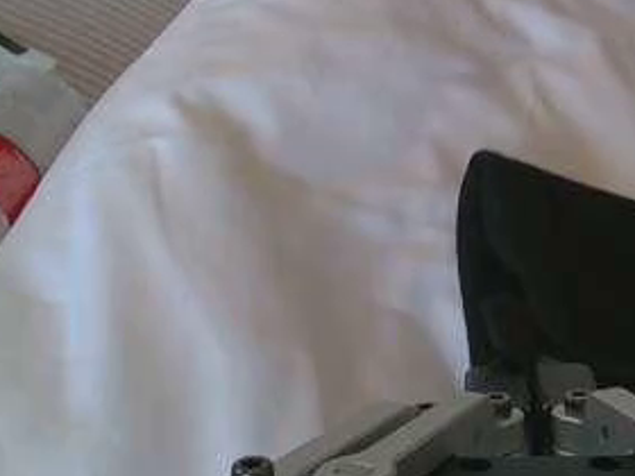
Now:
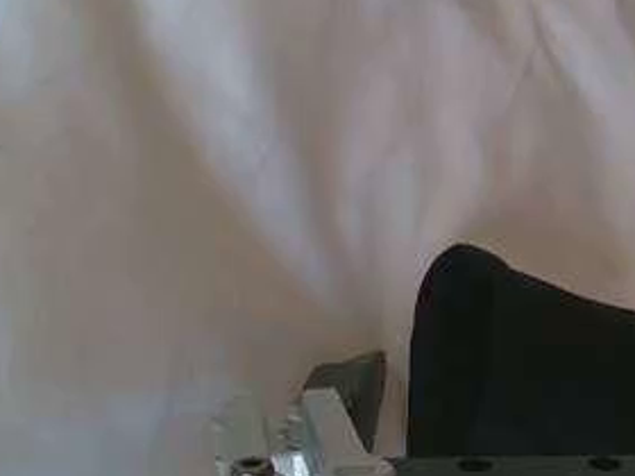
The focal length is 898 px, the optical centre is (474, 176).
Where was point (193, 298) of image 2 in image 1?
[314, 305]
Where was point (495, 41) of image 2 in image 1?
[503, 105]
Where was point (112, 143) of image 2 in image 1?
[252, 228]
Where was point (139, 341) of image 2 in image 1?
[286, 331]
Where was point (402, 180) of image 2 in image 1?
[443, 215]
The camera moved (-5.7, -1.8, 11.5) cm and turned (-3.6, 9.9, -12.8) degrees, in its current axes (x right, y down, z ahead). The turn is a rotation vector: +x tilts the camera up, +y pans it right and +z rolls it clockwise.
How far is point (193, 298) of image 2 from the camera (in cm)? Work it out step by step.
Same point in image 1: (314, 305)
Lens distortion: small
Corrected for the turn = (314, 305) rotated by (3.6, -9.9, 12.8) degrees = (130, 195)
Shift in y = 195 − 298 = -103 px
Pixels from centre = 195 − 176 = 19 px
Depth = (focal length × move down − pixels from centre × move ahead) / shift = (898 × (-1.8) − 19 × 11.5) / (-103) = (-1616.4 − 218.5) / (-103) = -1834.9 / (-103) = 17.8 cm
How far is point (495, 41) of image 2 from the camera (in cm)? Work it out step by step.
Same point in image 1: (503, 105)
Lens distortion: small
Corrected for the turn = (503, 105) rotated by (3.6, -9.9, 12.8) degrees = (370, 38)
Shift in x = 370 − 495 = -125 px
Pixels from centre = 370 − 474 = -104 px
Depth = (focal length × move right − pixels from centre × move ahead) / shift = (898 × (-5.7) − (-104) × 11.5) / (-125) = (-5118.6 − (-1196)) / (-125) = -3922.6 / (-125) = 31.4 cm
